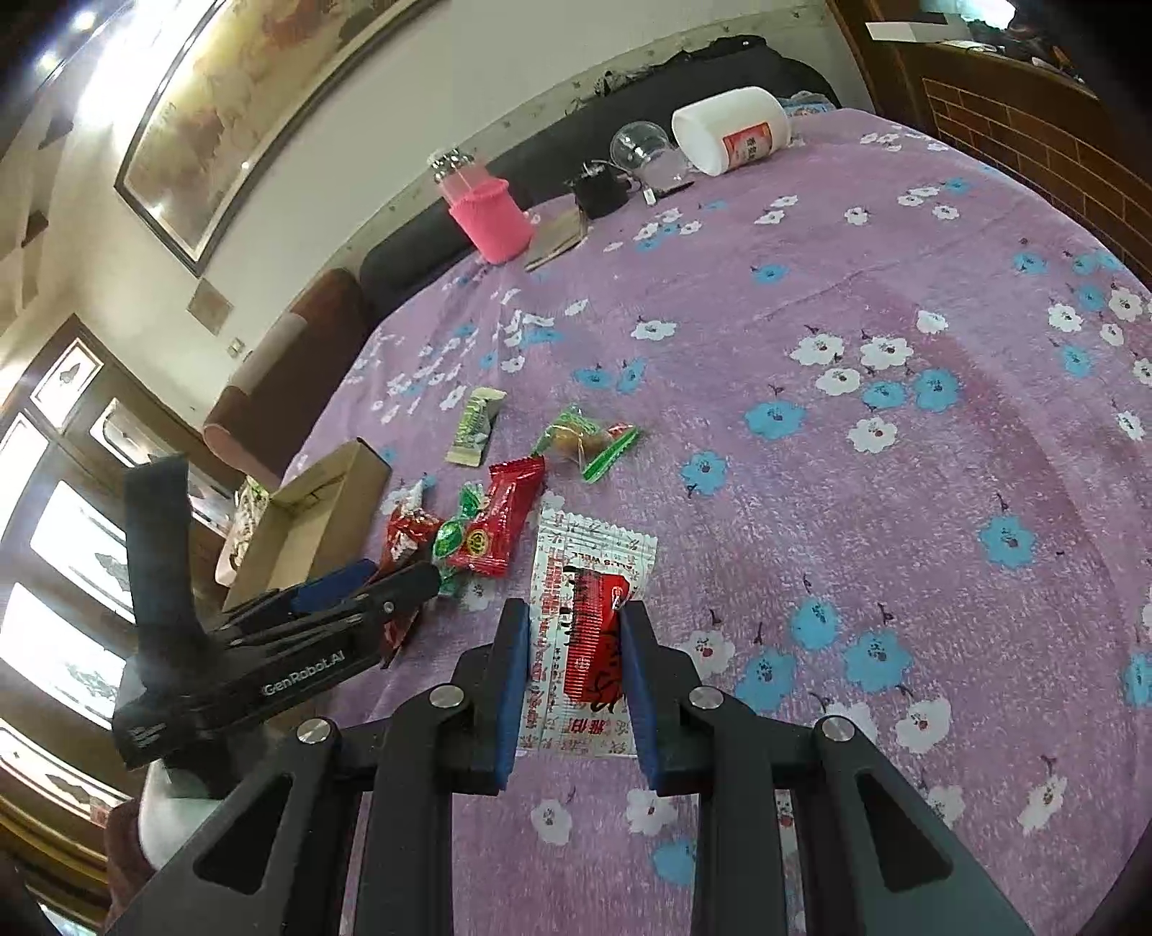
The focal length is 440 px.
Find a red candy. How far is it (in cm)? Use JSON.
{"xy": [489, 538], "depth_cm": 21.5}
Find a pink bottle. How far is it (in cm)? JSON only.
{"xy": [482, 206], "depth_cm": 46.7}
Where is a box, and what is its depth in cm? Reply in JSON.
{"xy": [322, 541], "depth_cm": 27.9}
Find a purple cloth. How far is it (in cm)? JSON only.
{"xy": [901, 531], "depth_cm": 12.1}
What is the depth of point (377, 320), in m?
1.592
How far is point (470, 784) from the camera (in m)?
0.062
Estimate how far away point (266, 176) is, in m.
1.204
